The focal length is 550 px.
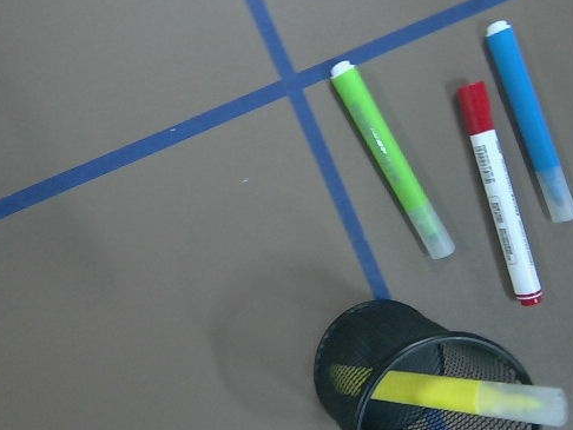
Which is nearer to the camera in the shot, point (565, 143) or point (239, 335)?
point (239, 335)

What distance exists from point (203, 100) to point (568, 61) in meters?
0.24

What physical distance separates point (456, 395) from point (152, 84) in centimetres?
23.1

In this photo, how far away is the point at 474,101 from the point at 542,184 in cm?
7.1

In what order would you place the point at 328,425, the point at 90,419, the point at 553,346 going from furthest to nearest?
the point at 553,346
the point at 328,425
the point at 90,419

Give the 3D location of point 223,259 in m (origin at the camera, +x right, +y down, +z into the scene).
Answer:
(-0.037, 0.026, 0.325)

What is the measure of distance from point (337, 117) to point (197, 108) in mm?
85

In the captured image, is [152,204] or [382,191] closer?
[152,204]

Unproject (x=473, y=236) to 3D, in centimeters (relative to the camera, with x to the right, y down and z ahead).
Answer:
(11.9, 1.3, 34.9)

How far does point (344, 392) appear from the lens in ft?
0.94

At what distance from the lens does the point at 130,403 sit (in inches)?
12.53

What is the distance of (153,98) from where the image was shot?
315 mm

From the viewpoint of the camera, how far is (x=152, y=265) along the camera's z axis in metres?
0.32

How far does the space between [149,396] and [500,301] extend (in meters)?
0.23

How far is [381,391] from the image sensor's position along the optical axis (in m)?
0.29

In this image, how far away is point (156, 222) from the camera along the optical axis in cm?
31.8

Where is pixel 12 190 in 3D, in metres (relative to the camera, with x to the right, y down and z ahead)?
(-0.153, -0.014, 0.305)

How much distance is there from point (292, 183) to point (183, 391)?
0.454ft

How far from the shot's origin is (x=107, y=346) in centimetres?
31.6

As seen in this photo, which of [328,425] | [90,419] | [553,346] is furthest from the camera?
[553,346]

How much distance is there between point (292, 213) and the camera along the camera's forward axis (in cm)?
33.0

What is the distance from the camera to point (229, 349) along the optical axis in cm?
32.6
